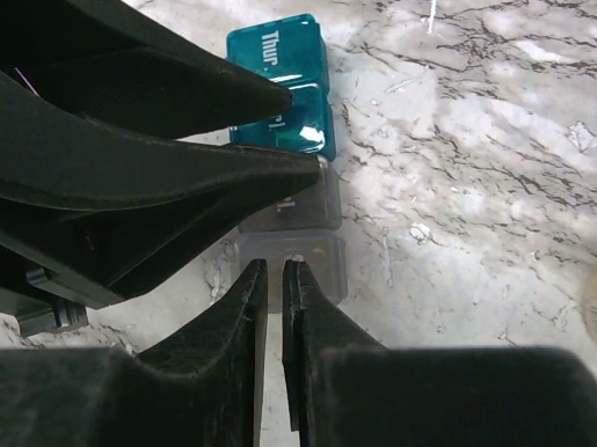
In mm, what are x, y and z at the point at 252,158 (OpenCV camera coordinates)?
(-14, -19, 134)

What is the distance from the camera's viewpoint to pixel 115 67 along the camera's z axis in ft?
0.399

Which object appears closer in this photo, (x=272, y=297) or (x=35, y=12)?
(x=35, y=12)

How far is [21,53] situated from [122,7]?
1.11 inches

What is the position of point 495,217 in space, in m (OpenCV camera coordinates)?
(0.075, -0.002, 0.173)

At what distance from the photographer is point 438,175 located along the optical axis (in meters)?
0.180

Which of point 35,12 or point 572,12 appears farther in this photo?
point 572,12

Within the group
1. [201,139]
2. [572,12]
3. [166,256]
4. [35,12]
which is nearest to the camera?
[35,12]

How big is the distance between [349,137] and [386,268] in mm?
56

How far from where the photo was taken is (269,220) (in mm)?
174

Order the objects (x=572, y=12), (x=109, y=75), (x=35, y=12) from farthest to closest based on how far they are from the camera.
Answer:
(x=572, y=12)
(x=109, y=75)
(x=35, y=12)

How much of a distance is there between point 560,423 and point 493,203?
0.504 ft

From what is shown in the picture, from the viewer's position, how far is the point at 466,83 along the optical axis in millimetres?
180

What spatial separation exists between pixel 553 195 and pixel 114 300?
0.157 m

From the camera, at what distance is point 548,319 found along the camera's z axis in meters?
0.165

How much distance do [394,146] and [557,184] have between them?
62 millimetres

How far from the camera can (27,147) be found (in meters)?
0.071

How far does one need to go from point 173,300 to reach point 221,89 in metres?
0.105

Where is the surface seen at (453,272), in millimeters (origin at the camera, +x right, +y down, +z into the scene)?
(60, 19, 175)

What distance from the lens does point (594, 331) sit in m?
0.152

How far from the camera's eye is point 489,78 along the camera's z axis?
0.582 ft

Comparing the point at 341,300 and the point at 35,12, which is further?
the point at 341,300

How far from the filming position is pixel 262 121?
0.177m
